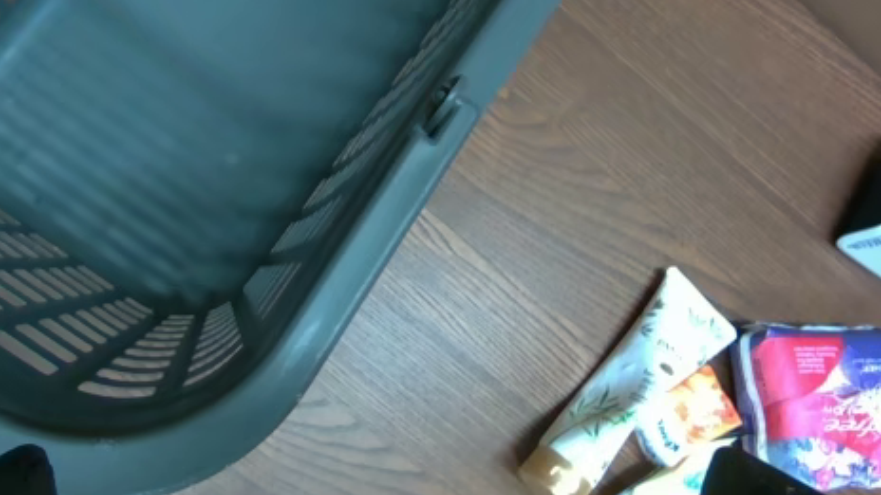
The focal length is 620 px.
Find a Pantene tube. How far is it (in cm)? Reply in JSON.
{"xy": [682, 330], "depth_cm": 47.7}
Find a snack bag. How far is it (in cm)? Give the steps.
Position in the image: (823, 376)
Opposite edges: (822, 326), (832, 487)
Size in pixels = sqrt((832 - 822)^2 + (487 - 326)^2) = 161 px
True size ≈ 12.0 cm
Distance = focal length * true size / size in pixels = 620 * 12.0 / 161 = 46.2 cm
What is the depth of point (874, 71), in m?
0.567
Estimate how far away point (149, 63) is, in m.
0.432
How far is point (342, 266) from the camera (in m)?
0.185
